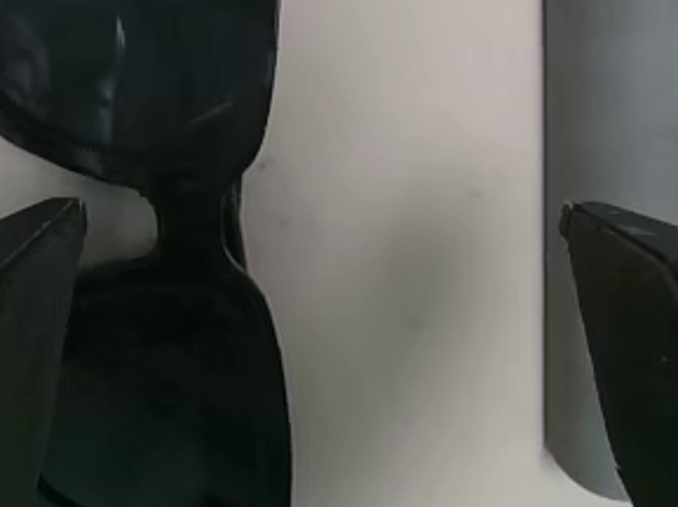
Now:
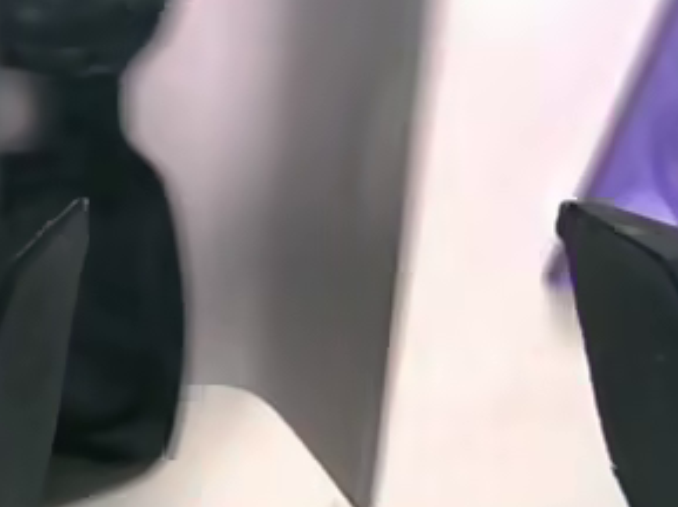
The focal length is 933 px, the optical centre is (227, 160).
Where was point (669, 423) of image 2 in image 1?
on the gripper
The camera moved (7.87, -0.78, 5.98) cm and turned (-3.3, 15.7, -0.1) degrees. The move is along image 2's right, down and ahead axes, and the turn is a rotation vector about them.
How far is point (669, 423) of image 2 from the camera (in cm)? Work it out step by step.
Same point in image 1: it moves with the camera, so can't triangulate
Depth by eye ≈ 9.4 cm
